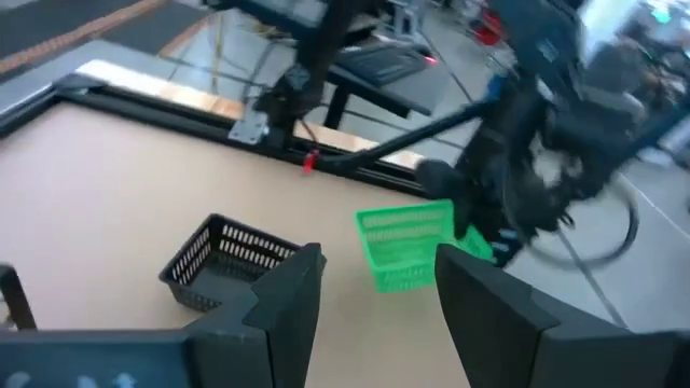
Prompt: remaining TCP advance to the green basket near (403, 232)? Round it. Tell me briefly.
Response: 31 cm along the approach axis.

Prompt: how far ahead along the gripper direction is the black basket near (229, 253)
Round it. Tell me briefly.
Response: Still 31 cm.

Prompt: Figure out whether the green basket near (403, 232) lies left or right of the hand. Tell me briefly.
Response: Right for the green basket near (403, 232).

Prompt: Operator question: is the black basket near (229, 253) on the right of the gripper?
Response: No

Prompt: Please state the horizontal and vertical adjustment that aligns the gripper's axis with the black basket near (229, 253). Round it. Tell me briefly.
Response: You'd move 17 cm left and 17 cm down.

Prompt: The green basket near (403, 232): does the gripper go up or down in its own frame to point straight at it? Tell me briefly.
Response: It's down.

